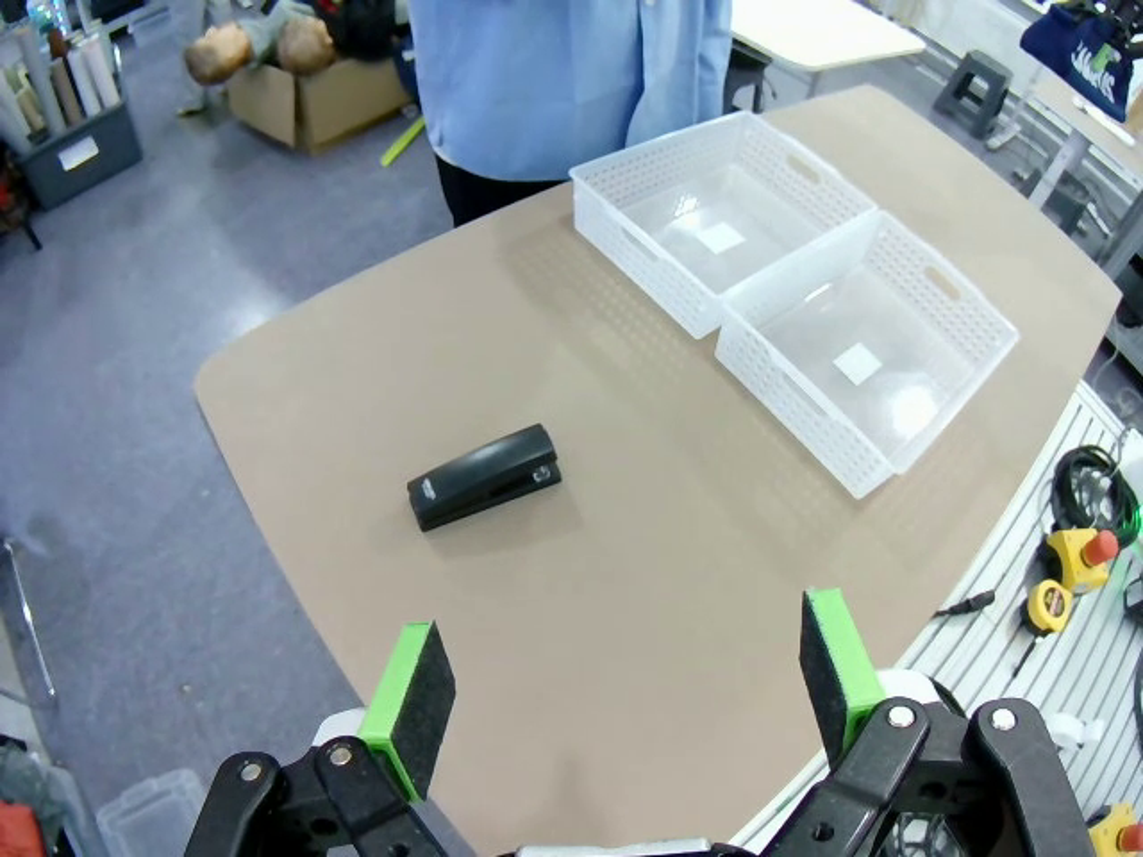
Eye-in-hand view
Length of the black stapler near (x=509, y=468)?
About 11.5 centimetres
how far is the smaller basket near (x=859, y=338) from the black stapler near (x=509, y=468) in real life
About 41.1 centimetres
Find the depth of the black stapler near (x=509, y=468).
About 48.0 centimetres
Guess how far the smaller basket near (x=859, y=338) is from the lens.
About 64.4 centimetres
